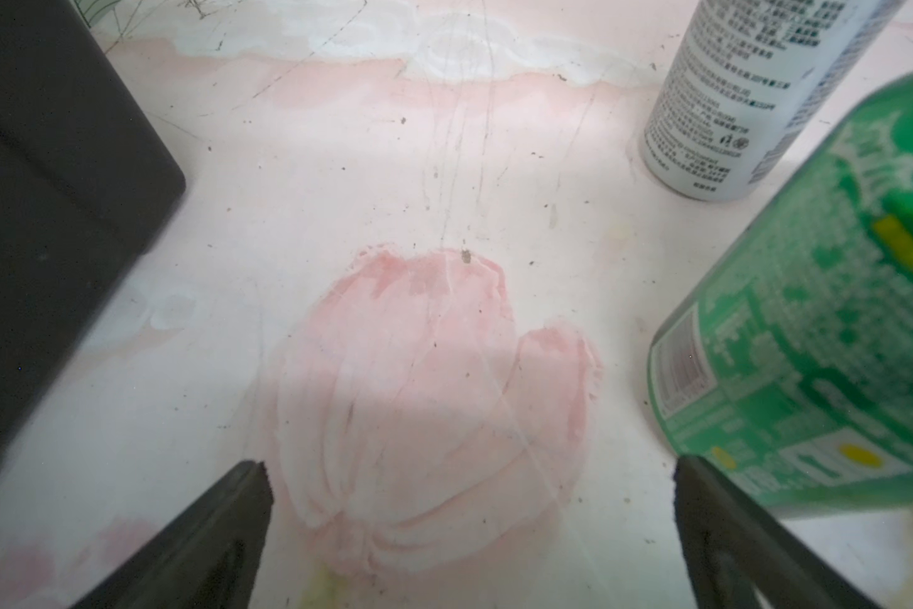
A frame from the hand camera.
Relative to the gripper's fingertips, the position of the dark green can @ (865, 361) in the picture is higher.
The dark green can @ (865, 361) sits 7.7 cm from the gripper's fingertips.
